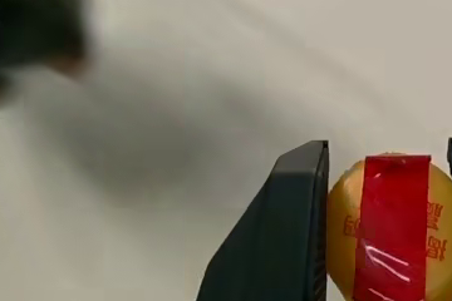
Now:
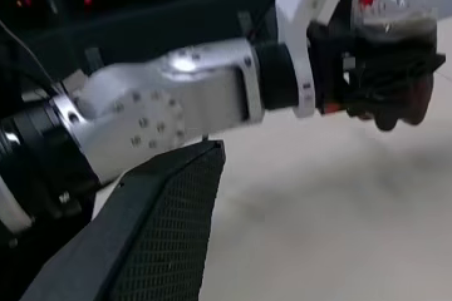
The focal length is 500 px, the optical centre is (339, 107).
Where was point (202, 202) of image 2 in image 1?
on the gripper
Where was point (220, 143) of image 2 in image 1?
on the gripper
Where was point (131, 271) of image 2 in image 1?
on the gripper
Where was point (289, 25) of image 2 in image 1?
out of view
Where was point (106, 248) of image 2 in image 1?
on the gripper
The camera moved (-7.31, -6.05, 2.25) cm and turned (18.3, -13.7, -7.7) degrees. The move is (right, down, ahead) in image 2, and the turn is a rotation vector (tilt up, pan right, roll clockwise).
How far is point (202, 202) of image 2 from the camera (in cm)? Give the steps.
Match in image 1: it moves with the camera, so can't triangulate
Depth: about 8.9 cm
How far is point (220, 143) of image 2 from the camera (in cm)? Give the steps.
Match in image 1: it moves with the camera, so can't triangulate
Depth: about 10.2 cm
